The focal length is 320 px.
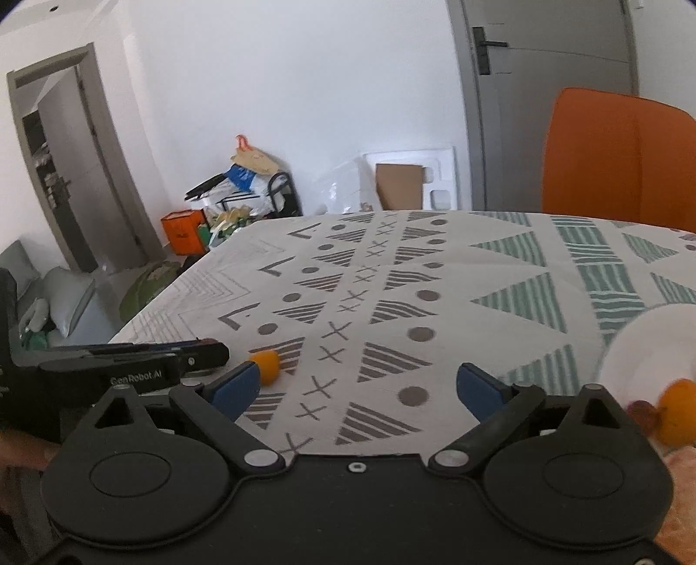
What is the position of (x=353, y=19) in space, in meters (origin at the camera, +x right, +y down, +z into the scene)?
(-0.023, -1.254, 1.132)

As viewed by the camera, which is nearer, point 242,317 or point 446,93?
point 242,317

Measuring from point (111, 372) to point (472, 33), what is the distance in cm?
156.8

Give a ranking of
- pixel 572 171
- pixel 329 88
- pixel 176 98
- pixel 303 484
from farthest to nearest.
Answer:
1. pixel 176 98
2. pixel 329 88
3. pixel 572 171
4. pixel 303 484

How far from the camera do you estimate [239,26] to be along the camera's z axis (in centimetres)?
126.2

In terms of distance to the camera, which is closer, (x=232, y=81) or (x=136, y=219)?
(x=232, y=81)

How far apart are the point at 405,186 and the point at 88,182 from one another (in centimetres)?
261.7

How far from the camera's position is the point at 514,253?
283 millimetres

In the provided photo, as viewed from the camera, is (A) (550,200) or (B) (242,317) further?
(A) (550,200)

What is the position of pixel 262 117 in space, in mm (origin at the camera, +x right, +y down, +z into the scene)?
(-539, -961, 1595)

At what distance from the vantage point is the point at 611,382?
0.407ft

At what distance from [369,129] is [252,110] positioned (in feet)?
2.32

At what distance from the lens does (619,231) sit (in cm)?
27.7

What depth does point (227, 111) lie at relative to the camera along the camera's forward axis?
63.88 inches

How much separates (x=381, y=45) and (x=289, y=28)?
498 mm

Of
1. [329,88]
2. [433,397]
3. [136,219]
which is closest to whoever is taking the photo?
[433,397]

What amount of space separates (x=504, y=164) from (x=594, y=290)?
52.89 inches

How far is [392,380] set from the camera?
0.20 m

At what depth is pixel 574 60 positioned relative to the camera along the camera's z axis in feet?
2.95

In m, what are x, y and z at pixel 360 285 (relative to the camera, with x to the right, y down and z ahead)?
(0.003, -0.002, 0.290)

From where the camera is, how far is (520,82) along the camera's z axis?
107.3cm

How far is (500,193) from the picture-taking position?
142.1 centimetres

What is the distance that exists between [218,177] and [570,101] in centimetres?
189.7
